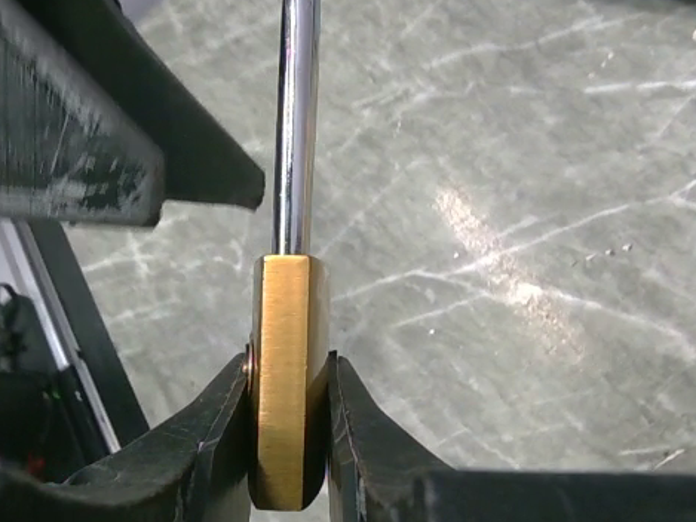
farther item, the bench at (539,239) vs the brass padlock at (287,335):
The bench.
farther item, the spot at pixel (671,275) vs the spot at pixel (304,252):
The spot at pixel (671,275).
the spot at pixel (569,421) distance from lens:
32 centimeters.
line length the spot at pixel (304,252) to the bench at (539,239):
27 centimeters.
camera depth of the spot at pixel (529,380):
33 centimeters.
